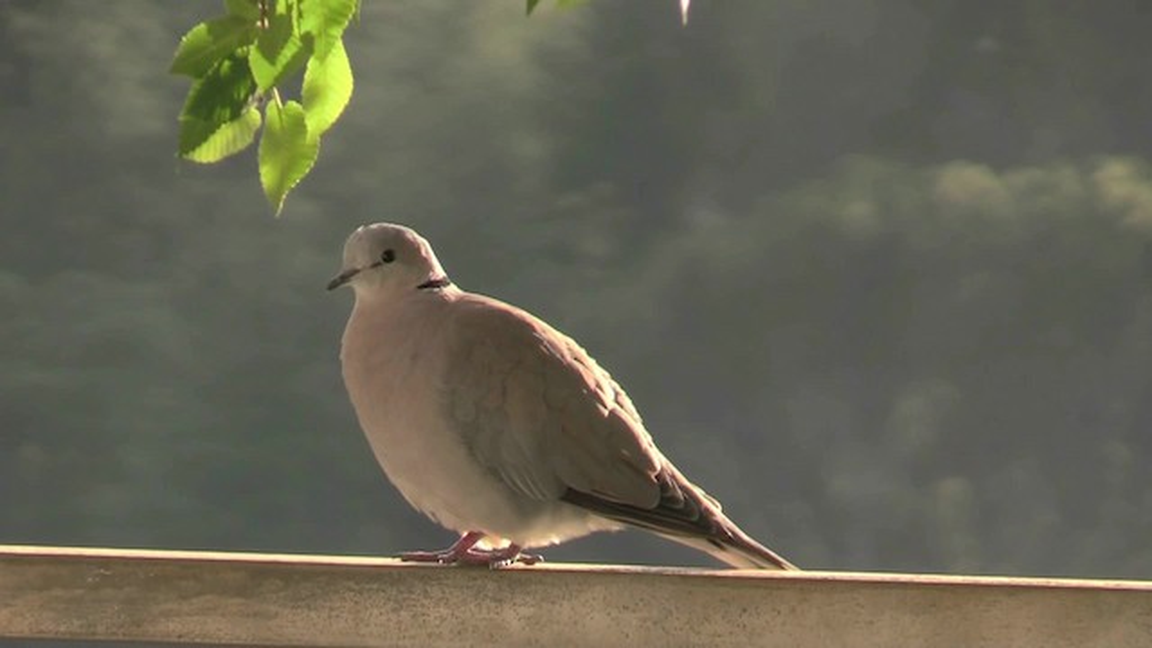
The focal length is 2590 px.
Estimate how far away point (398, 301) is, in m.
1.518
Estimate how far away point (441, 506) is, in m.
1.529
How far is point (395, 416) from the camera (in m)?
1.503
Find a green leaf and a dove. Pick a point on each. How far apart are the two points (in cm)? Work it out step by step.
Green leaf: pixel (285, 152), depth ≈ 115.7 cm
Dove: pixel (504, 418), depth ≈ 150.5 cm
Offset in the image plane ≈ 15.9 cm
Depth offset = 150.5 − 115.7 = 34.8 cm
Total distance = √(offset in the image plane² + depth offset²) = √(15.9² + 34.8²) = 38.3 cm
